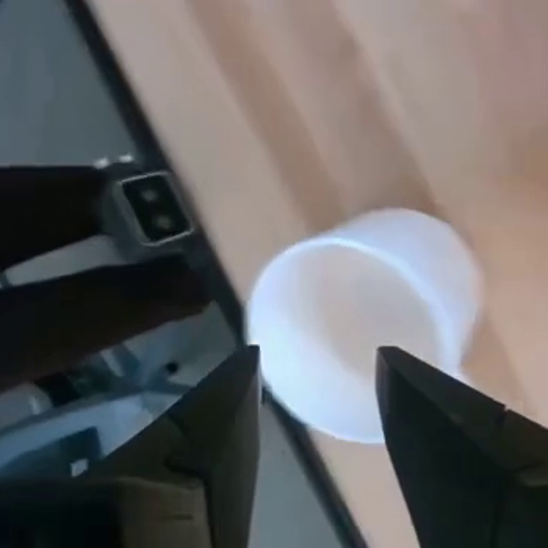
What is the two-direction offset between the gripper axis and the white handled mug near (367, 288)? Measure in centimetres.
The gripper should go 3.2 cm to the right and 4.0 cm down.
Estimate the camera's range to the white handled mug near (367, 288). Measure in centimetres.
About 26.4 cm from the camera.
